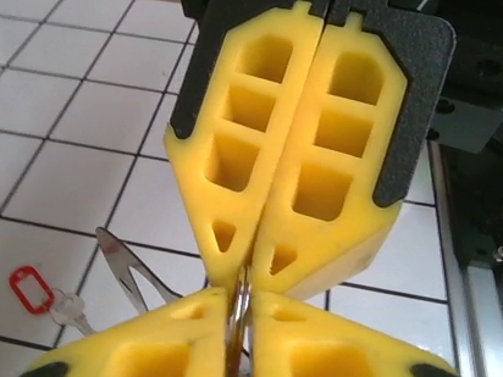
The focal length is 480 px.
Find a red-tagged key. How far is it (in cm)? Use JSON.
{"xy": [34, 293], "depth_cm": 38.7}
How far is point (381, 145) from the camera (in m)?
0.095
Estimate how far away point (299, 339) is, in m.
0.071
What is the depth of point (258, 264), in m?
0.094
